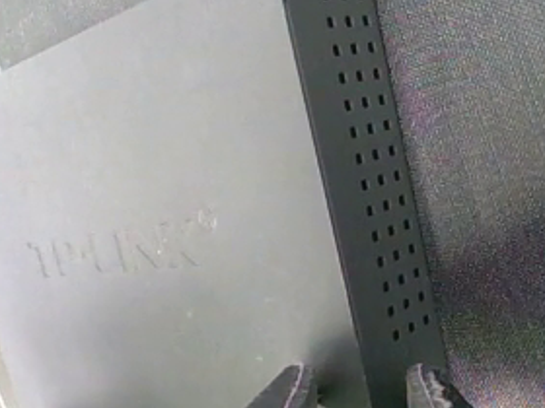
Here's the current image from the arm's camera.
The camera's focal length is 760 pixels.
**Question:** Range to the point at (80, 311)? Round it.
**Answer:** 21 cm.

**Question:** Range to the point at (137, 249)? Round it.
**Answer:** 18 cm.

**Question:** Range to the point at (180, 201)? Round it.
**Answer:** 17 cm.

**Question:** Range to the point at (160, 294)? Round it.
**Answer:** 18 cm.

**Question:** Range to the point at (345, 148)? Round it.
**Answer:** 14 cm.

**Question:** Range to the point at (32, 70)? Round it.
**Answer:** 20 cm.

